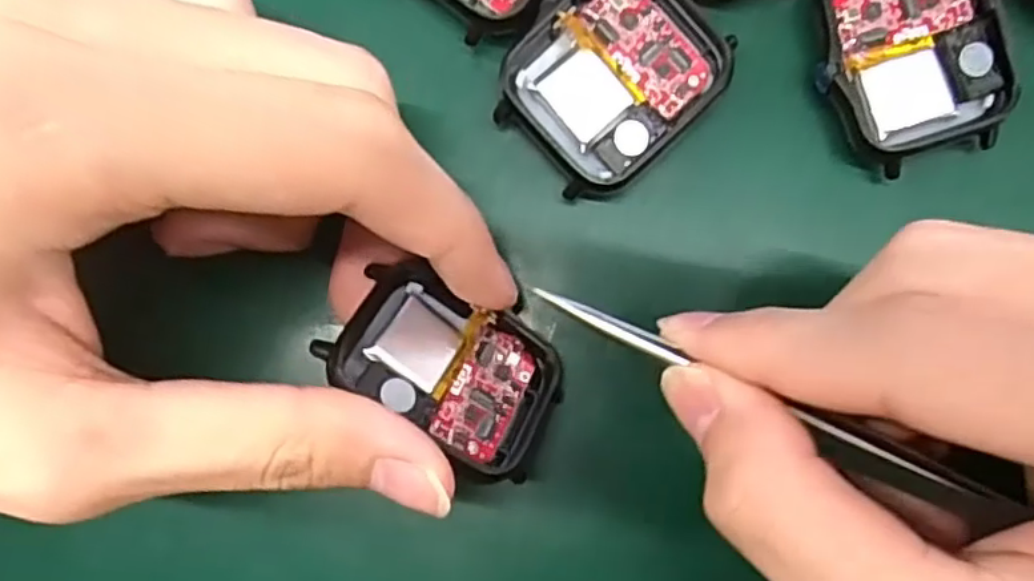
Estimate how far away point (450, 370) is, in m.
0.158
